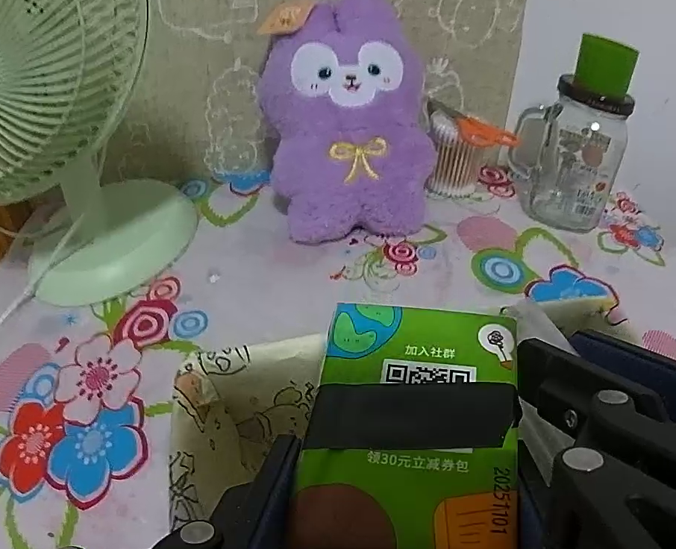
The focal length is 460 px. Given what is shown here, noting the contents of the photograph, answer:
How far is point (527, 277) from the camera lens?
350mm

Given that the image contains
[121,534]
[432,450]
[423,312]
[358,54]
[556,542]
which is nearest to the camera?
[556,542]

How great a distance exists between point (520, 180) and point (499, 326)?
0.365 m

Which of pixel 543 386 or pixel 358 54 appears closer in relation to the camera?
pixel 543 386

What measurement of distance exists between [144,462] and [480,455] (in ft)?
0.706

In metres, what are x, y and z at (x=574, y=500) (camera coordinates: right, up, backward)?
(0.037, -0.036, -0.059)

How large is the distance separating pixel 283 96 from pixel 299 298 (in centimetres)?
16.5

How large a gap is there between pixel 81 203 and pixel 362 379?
337 millimetres

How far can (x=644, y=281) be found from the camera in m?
0.349

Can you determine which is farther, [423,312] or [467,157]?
[467,157]

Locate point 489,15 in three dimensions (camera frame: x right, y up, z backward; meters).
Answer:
(0.142, 0.269, -0.395)

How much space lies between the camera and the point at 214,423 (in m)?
0.167

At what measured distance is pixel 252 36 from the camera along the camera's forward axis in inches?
15.60

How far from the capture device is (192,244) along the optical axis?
1.283 feet

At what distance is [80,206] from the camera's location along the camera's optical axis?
34.5cm

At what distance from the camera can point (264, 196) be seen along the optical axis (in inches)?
17.56

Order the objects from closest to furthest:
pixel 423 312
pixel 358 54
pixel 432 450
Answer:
pixel 432 450 → pixel 423 312 → pixel 358 54

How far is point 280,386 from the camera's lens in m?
0.180

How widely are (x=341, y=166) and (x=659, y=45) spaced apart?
0.430 metres

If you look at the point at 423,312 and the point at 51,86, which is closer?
the point at 423,312

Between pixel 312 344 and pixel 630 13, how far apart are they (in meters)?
0.516

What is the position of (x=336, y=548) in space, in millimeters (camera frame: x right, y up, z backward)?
(-2, -56, -83)

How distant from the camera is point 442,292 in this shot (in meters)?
0.338
